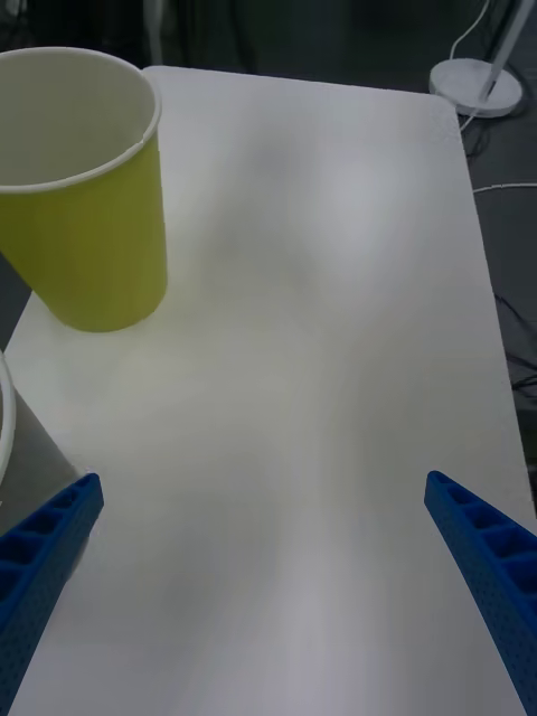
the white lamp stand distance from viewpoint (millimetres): 2237
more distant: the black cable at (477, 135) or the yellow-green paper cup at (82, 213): black cable
